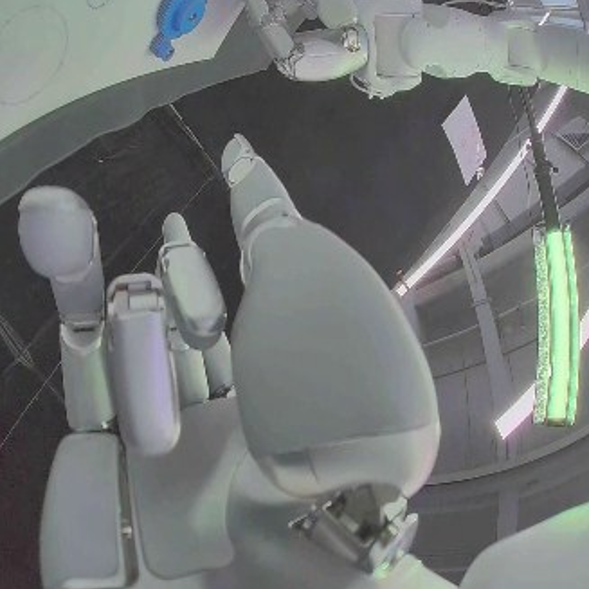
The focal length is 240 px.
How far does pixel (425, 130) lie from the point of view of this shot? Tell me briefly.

The camera sees pixel (425, 130) at a depth of 0.948 m.

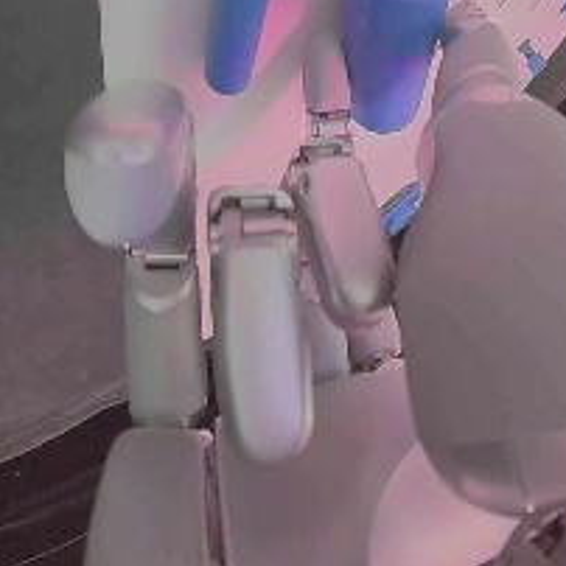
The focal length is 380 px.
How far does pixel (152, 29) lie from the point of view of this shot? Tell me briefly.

The camera sees pixel (152, 29) at a depth of 0.089 m.

